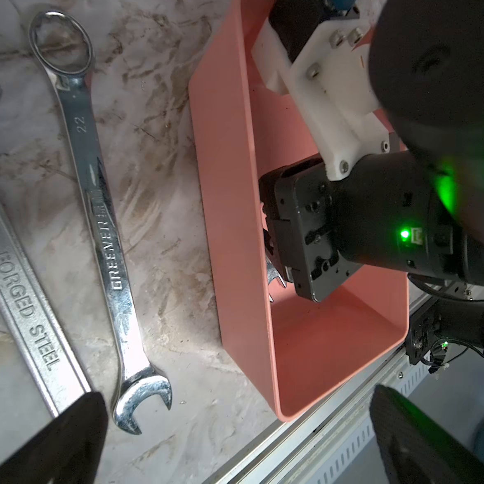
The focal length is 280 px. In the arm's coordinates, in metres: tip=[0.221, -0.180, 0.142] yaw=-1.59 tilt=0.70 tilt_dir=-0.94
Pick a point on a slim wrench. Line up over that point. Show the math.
Slim wrench: at (143, 381)
Where the gripper would land: (140, 308)
Error right in the image ≈ 0.000 m
Error up in the image ≈ -0.050 m
Image right, in the arm's axes = (cos(yaw), sin(yaw)) = (cos(-1.59), sin(-1.59)) = (-0.019, -1.000)
Image up, in the arm's axes = (-sin(yaw), cos(yaw)) = (1.000, -0.019)
Move = error right * image right + error up * image up = 0.000 * (-0.019, -1.000) + (-0.050) * (1.000, -0.019) = (-0.050, 0.001) m
Target = tip + move = (0.221, -0.180) + (-0.050, 0.001) = (0.171, -0.179) m
Distance to move = sqrt((-0.050)^2 + 0.001^2) = 0.050 m
Lined up already (within 0.02 m)? 0.050 >= 0.02, so no
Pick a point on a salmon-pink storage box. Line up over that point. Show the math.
Salmon-pink storage box: at (355, 328)
Where the gripper would land: (140, 308)
Error right in the image ≈ 0.182 m
Error up in the image ≈ -0.034 m
Image right, in the arm's axes = (cos(yaw), sin(yaw)) = (cos(-1.59), sin(-1.59)) = (-0.019, -1.000)
Image up, in the arm's axes = (-sin(yaw), cos(yaw)) = (1.000, -0.019)
Move = error right * image right + error up * image up = 0.182 * (-0.019, -1.000) + (-0.034) * (1.000, -0.019) = (-0.037, -0.181) m
Target = tip + move = (0.221, -0.180) + (-0.037, -0.181) = (0.184, -0.361) m
Distance to move = sqrt((-0.037)^2 + (-0.181)^2) = 0.185 m
Lined up already (within 0.02 m)? 0.185 >= 0.02, so no
